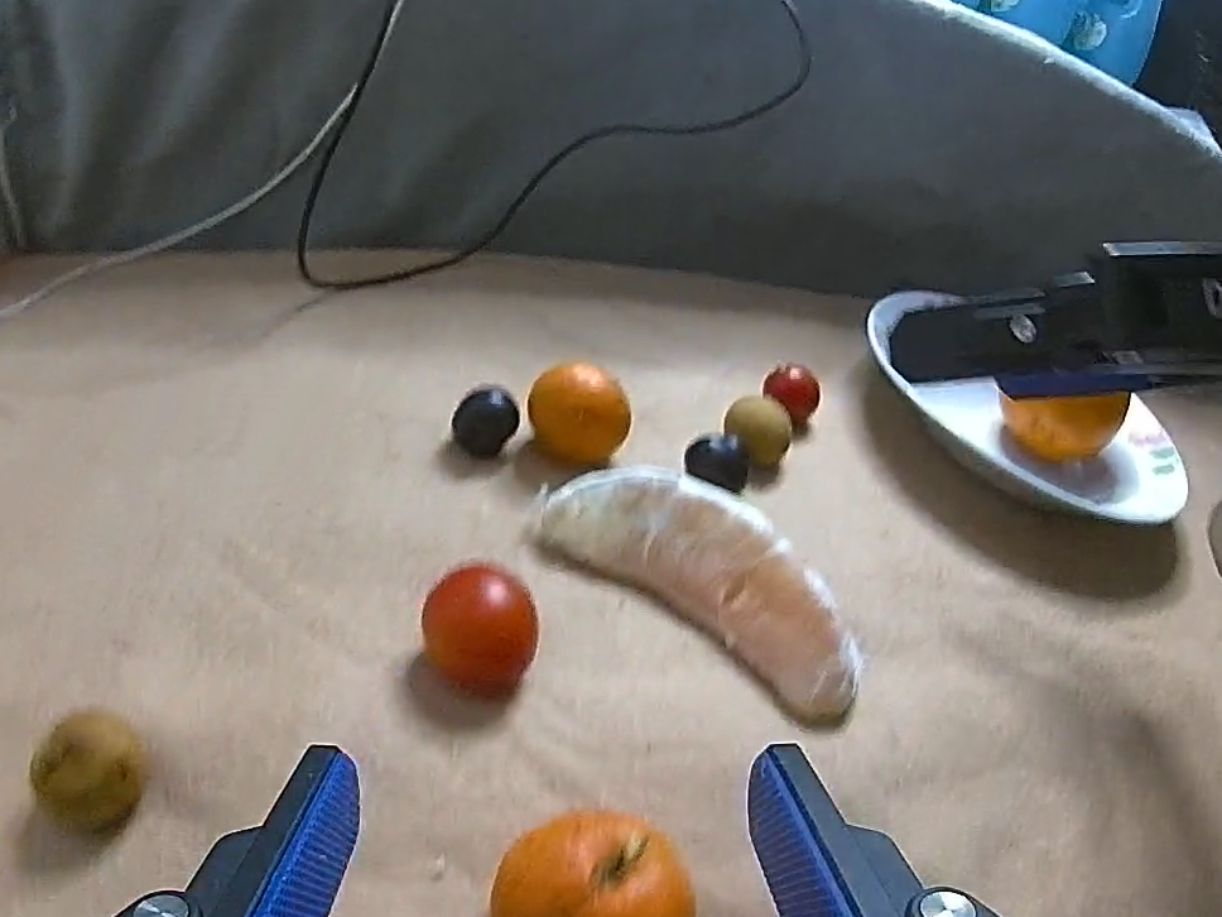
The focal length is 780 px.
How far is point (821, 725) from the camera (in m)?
0.200
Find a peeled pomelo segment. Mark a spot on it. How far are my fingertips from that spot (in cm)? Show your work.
Where the fingertips would meet: pixel (552, 758), depth ≈ 13.1 cm
Peeled pomelo segment: pixel (657, 531), depth ≈ 23.0 cm
Ahead = object depth - fingertip depth = 23.0 - 13.1 = 9.9 cm
Right of the fingertips ≈ 3.1 cm
Down from the fingertips ≈ -4.2 cm
Distance = √(ahead² + right² + down²) = √(9.9² + 3.1² + (-4.2)²) = 11.2 cm
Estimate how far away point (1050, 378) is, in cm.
21.1
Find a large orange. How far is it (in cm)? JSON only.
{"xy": [593, 901], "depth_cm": 13.0}
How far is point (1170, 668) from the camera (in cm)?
22.4
